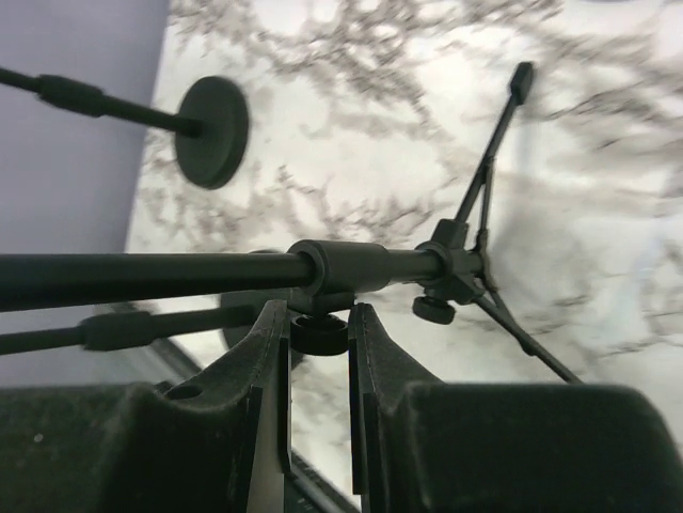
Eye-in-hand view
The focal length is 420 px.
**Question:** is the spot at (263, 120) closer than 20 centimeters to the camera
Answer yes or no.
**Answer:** No.

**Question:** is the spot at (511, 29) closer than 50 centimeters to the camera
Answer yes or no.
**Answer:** Yes.

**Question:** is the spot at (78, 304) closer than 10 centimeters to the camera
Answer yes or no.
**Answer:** Yes.

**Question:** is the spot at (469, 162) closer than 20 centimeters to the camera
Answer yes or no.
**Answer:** No.

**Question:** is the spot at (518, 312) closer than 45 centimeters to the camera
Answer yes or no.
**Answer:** Yes.

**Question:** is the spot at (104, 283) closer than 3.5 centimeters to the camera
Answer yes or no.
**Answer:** No.

